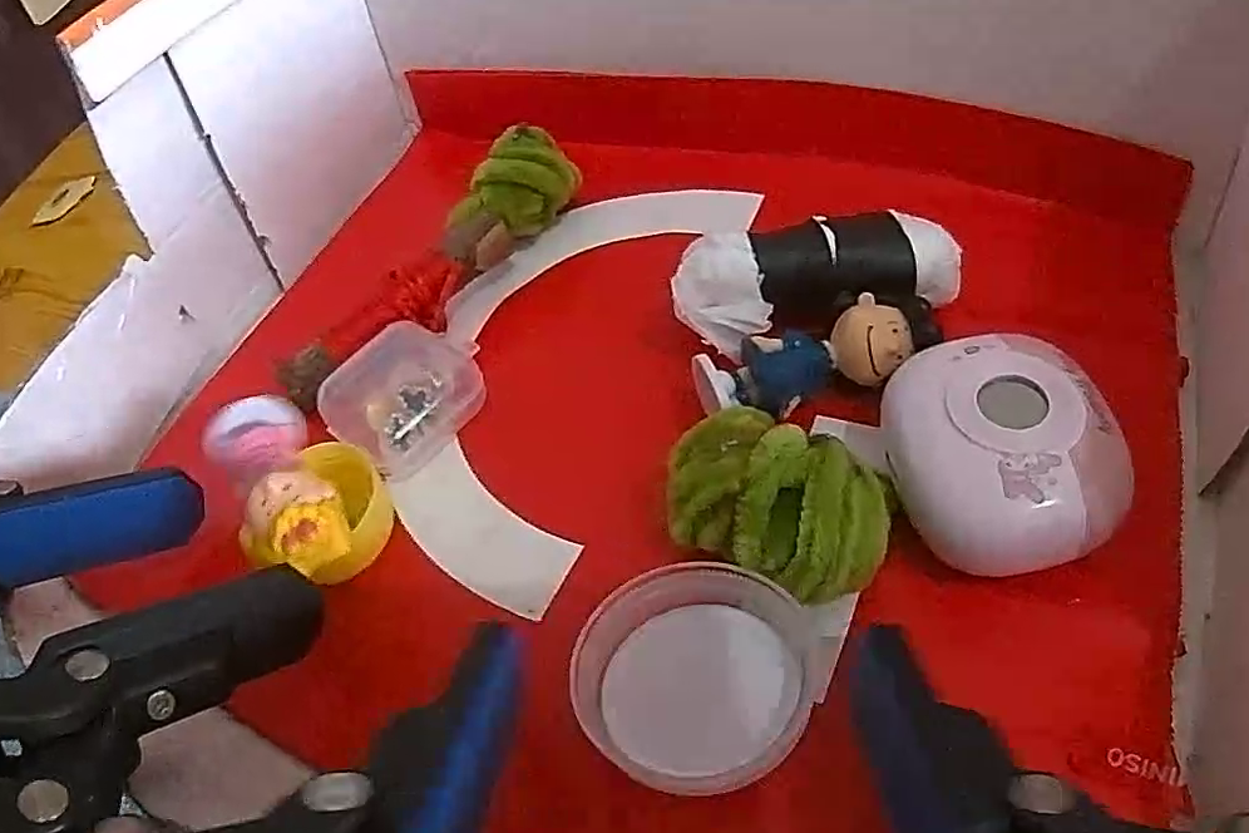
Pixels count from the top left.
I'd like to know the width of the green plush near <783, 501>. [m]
0.025 m
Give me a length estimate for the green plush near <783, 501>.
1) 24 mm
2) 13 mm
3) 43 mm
3
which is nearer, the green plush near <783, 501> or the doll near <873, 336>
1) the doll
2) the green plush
2
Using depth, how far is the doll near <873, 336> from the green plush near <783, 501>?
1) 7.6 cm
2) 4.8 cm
2
